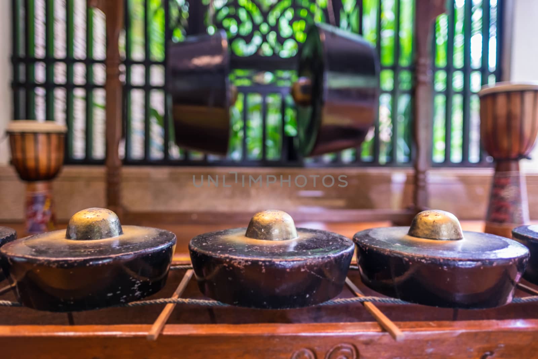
[INFO] the wooden stick seen at (169,308) depth value: 0.55 m
[INFO] the gong rim seen at (442,247) measured length: 0.22 m
